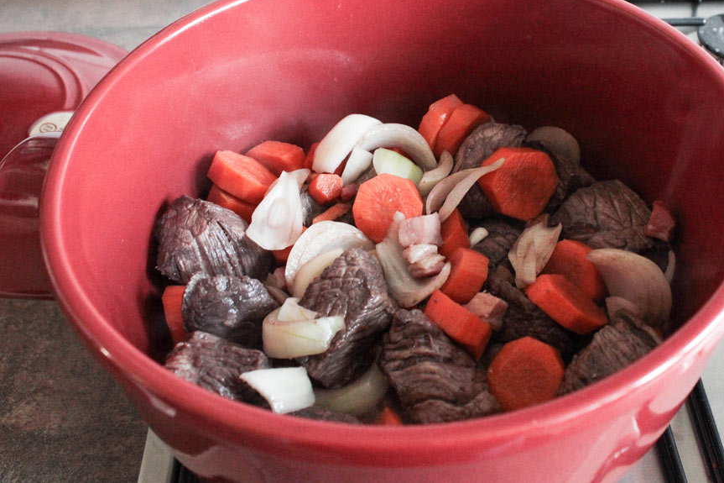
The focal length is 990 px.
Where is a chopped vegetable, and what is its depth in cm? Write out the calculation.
Pixel: (635, 282)
Edge pixels: (597, 249), (669, 314)
Span in the image = √((669 - 597)² + (314 - 249)²) = 97 px
Actual span ≈ 4.0 cm
Distance from the camera = focal length × actual span / span in the image = 990 × 4.0 / 97 = 40.8 cm
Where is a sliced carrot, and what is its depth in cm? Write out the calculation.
Pixel: (565, 303)
Edge pixels: (533, 282), (602, 326)
Span in the image = √((602 - 533)² + (326 - 282)²) = 82 px
Actual span ≈ 3.4 cm
Distance from the camera = focal length × actual span / span in the image = 990 × 3.4 / 82 = 41.0 cm
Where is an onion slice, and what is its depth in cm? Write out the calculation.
Pixel: (402, 270)
Edge pixels: (385, 236), (422, 300)
Span in the image = √((422 - 385)² + (300 - 236)²) = 74 px
Actual span ≈ 3.2 cm
Distance from the camera = focal length × actual span / span in the image = 990 × 3.2 / 74 = 42.8 cm
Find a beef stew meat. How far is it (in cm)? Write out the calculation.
Pixel: (356, 308)
Edge pixels: (333, 385), (362, 249)
Span in the image = √((362 - 333)² + (385 - 249)²) = 139 px
Actual span ≈ 5.7 cm
Distance from the camera = focal length × actual span / span in the image = 990 × 5.7 / 139 = 40.6 cm
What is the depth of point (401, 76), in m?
0.482
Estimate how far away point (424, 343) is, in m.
0.393
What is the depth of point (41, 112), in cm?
49.9
